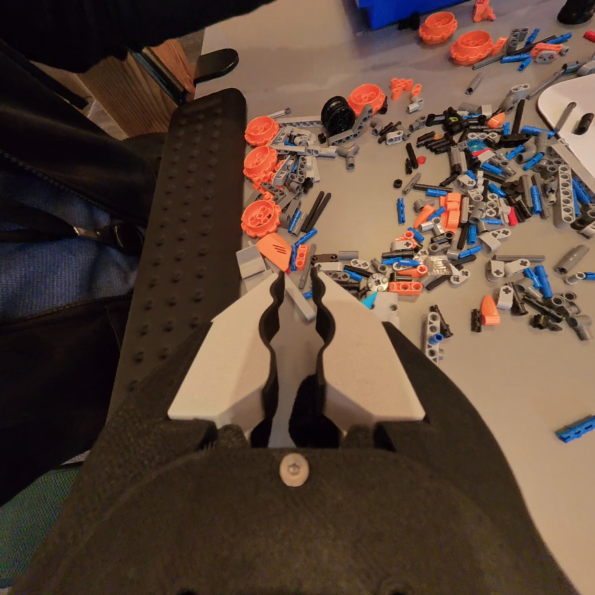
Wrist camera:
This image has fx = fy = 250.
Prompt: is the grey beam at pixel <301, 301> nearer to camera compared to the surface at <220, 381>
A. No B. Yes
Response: A. No

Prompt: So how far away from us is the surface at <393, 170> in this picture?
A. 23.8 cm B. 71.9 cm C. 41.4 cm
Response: A. 23.8 cm

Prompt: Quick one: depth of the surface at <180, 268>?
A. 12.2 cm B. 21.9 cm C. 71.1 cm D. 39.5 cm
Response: B. 21.9 cm

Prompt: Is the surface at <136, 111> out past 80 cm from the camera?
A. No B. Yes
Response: A. No

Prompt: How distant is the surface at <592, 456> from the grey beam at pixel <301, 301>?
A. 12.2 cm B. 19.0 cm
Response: B. 19.0 cm

